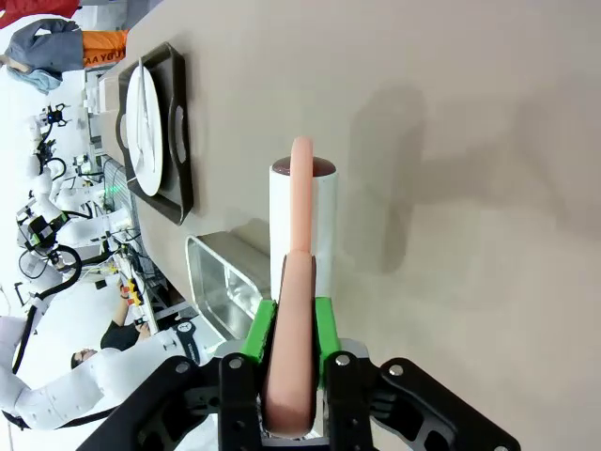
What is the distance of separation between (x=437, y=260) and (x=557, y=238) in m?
0.086

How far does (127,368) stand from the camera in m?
0.698

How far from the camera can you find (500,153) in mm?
169

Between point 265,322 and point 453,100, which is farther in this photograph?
point 453,100

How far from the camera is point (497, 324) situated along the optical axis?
19.2cm

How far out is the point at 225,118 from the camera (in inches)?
15.14

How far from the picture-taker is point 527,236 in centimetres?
16.7

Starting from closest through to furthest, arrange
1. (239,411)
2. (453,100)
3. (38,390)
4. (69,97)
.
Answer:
(239,411), (453,100), (38,390), (69,97)

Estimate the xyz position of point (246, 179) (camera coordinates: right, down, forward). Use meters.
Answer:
(-0.062, -0.058, 0.380)

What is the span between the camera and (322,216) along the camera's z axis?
0.207 metres

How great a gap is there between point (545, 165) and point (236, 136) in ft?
1.029

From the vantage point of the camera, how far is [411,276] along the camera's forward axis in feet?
0.788

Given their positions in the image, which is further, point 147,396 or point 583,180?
point 583,180

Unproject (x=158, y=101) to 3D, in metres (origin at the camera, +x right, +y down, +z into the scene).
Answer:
(-0.235, -0.211, 0.499)

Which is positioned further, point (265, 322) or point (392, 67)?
point (392, 67)

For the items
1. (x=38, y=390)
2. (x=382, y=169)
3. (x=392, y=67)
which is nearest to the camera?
(x=392, y=67)

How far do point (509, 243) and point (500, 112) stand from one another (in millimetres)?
77

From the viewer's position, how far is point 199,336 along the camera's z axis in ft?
2.734

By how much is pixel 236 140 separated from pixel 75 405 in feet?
2.417

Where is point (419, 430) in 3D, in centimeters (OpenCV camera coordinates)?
(4.0, 6.8, 9.7)

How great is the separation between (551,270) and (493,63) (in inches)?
4.82

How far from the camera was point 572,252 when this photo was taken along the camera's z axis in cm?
14.6
